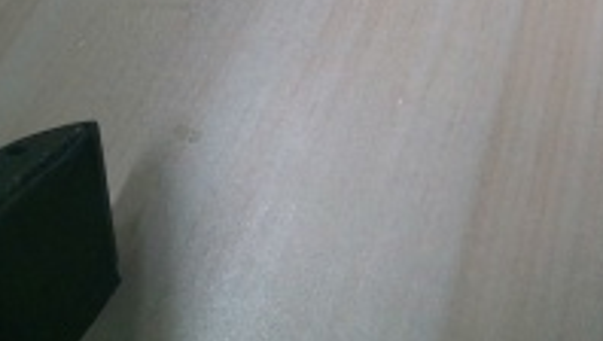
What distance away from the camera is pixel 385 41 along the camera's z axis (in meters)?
0.11

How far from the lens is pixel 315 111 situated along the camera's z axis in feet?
0.35

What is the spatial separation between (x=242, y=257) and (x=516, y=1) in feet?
0.21

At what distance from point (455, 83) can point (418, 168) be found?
0.02 metres

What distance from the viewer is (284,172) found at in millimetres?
103

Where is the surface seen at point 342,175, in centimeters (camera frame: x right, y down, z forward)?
(0.7, 0.1, 10.2)

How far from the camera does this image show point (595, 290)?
93 mm

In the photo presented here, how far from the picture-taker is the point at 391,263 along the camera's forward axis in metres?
0.10

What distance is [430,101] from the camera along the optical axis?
106 millimetres

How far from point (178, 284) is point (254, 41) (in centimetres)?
4.2

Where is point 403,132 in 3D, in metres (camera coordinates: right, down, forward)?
(0.016, -0.006, 0.104)

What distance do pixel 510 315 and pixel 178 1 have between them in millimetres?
75

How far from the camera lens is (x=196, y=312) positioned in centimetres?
9.7

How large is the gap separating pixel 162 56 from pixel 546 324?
0.241 feet

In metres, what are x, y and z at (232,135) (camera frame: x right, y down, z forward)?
(-0.011, -0.006, 0.106)

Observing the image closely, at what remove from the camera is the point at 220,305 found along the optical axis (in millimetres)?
97

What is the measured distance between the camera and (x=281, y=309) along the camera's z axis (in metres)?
0.10
